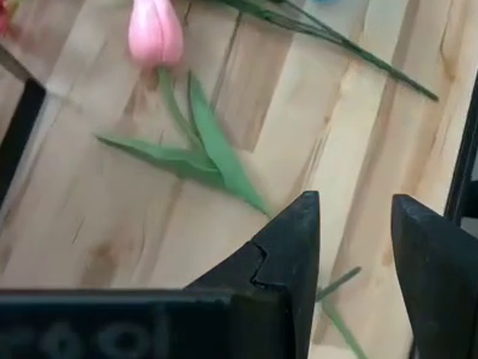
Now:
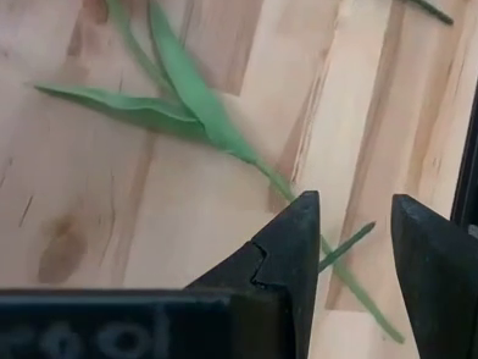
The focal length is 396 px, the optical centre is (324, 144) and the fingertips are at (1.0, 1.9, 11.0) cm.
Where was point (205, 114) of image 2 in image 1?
[224, 165]
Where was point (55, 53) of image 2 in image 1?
[115, 111]
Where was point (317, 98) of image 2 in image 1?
[318, 157]
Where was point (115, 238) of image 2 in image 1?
[141, 263]
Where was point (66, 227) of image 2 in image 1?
[105, 251]
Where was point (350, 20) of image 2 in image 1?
[350, 93]
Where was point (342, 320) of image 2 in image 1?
[327, 353]
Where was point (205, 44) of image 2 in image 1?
[230, 109]
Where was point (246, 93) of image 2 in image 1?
[259, 150]
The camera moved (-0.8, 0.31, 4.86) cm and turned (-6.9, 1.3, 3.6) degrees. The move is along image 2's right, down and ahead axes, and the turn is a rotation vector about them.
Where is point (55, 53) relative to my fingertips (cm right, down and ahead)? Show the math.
Match in image 1: (115, 111)
Lens distortion: small
Corrected for the turn = (115, 111) rotated by (6.9, -1.3, -3.6) degrees = (97, 76)
Shift in x = 97 - 55 = 42 px
Pixels from centre = 97 - 324 = -227 px
Depth = (focal length · move right - pixels from centre · move ahead) / shift = (396 · (-0.8) - (-227) · 4.86) / 42 = (-316.8 - (-1103.22)) / 42 = 786.42 / 42 = 18.7 cm
Right of the camera ≈ -12.9 cm
Down from the camera ≈ -4.4 cm
From the fingertips = (right, down, depth) - fingertips = (-12.9, -4.4, 18.7) - (1.0, 1.9, 11.0) = (-13.9, -6.3, 7.7) cm
Between the fingers? no
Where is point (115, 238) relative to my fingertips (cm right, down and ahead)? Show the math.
Match in image 1: (141, 263)
Lens distortion: small
Corrected for the turn = (141, 263) rotated by (6.9, -1.3, -3.6) degrees = (142, 225)
Shift in x = 142 - 115 = 27 px
Pixels from centre = 142 - 324 = -182 px
Depth = (focal length · move right - pixels from centre · move ahead) / shift = (396 · (-0.8) - (-182) · 4.86) / 27 = (-316.8 - (-884.52)) / 27 = 567.72 / 27 = 21.0 cm
Right of the camera = (x - centre x) · depth / focal length = (115 - 324) · 21.0 / 396 = -11.1 cm
Down from the camera = (y - centre y) · depth / focal length = (238 - 144) · 21.0 / 396 = 5.0 cm
From the fingertips = (right, down, depth) - fingertips = (-11.1, 5.0, 21.0) - (1.0, 1.9, 11.0) = (-12.1, 3.1, 10.0) cm
Between the fingers? no
